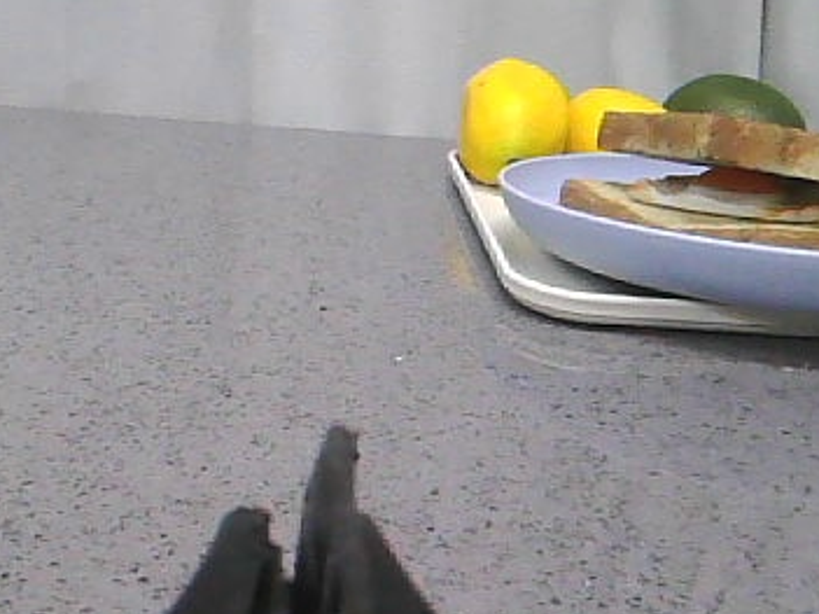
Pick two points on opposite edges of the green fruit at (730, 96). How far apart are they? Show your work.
True size ≈ 6.5 cm
Edge pixels: (674, 89), (794, 105)
Size in pixels = √((794 - 674)² + (105 - 89)²) = 121 px
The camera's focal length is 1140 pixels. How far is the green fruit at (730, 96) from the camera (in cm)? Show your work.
Depth = focal length × true size / size in pixels = 1140 × 6.5 / 121 = 61.2 cm
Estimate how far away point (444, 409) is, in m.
0.38
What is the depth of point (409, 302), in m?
0.47
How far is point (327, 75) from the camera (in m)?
0.77
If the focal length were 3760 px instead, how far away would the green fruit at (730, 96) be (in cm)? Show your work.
Depth = focal length × true size / size in pixels = 3760 × 6.5 / 121 = 202.0 cm
